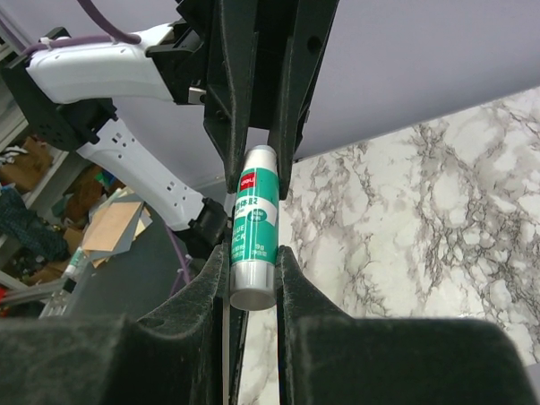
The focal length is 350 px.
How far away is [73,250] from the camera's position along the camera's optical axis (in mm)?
2295

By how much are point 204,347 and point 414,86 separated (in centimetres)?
75.3

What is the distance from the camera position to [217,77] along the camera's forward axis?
0.20m

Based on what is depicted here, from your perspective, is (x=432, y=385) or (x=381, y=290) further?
(x=381, y=290)

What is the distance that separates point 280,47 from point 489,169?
50.5 cm

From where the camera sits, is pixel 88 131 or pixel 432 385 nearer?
pixel 432 385

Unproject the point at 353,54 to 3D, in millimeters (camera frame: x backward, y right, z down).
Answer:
(-667, 159, -282)

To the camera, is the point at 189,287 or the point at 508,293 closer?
the point at 189,287

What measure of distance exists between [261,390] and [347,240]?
269 mm

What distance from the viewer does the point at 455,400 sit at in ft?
0.09

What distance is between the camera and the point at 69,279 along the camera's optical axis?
911mm

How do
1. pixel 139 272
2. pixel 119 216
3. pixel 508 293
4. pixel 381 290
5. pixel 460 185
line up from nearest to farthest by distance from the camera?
pixel 508 293, pixel 381 290, pixel 460 185, pixel 139 272, pixel 119 216

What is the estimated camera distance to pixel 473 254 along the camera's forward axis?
481 mm

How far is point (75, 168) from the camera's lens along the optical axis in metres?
3.00

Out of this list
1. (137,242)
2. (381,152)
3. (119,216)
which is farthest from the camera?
(119,216)

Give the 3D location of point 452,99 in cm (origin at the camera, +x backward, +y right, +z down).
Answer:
(-71.1, 37.4, -21.2)

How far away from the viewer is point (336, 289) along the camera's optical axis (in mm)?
544

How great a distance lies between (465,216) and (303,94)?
17.82 inches

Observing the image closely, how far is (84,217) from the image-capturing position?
2709 mm

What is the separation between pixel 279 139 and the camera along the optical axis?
17.2cm

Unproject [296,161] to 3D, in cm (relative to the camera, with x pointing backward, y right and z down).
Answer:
(-83.8, 6.4, -9.7)

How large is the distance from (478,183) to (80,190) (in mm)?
2847

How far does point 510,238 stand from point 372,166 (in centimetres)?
27.9
